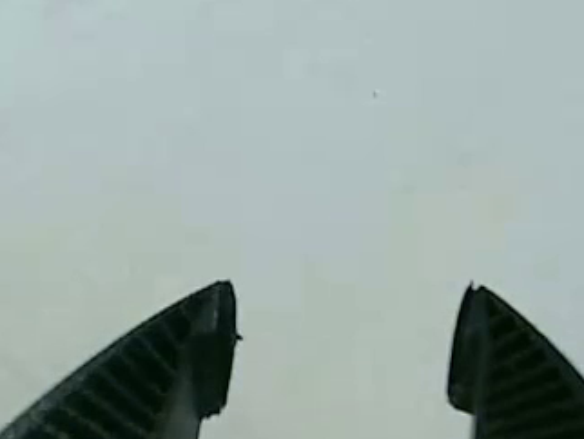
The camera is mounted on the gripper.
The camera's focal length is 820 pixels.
1. Camera-to-spot at pixel [26, 234] range, in inches? Tell me briefly.
That's 12.4 inches.
2. Tell me the distance between the camera and the spot at pixel [62, 11]. Give it in inches. Tell me briefly.
16.7 inches, roughly.
3. Between the spot at pixel [75, 156] and the spot at pixel [474, 195], what's closest to the camera? Tell me briefly.
The spot at pixel [474, 195] is closest.
